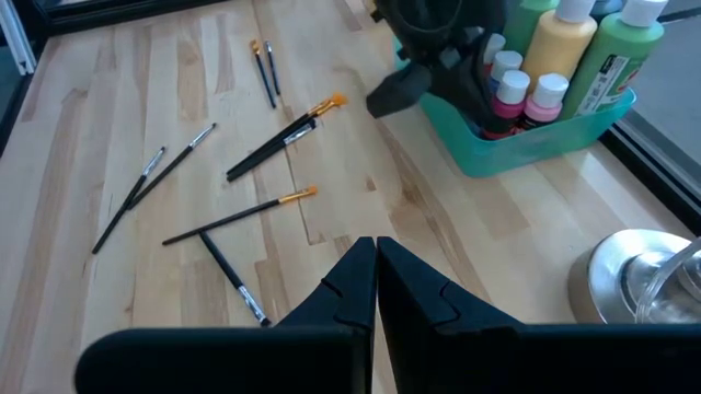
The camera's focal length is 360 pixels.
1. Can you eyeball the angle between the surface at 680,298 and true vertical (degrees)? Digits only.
39
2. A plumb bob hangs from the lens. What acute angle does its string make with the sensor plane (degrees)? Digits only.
55
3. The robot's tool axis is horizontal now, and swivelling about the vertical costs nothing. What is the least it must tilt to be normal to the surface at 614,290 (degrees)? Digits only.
70
